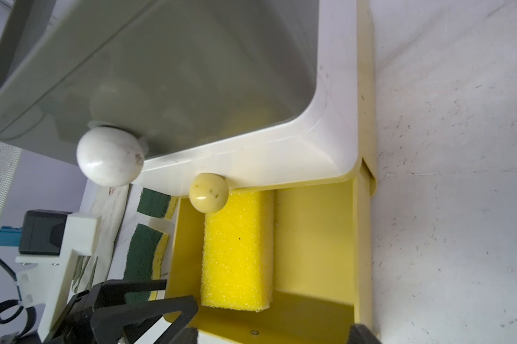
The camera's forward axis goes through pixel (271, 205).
How far and in which direction is the round knob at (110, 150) from the gripper's fingertips? Give it as x, y, z in cm using camera axes x right, y down, z forward. -7.6, -7.3, 1.9
hey, could you tell me where the yellow sponge is compared to the gripper's fingertips? i'd like x, y, z in cm, with the camera's axes being x right, y down, z forward. -3.2, -1.3, 13.7
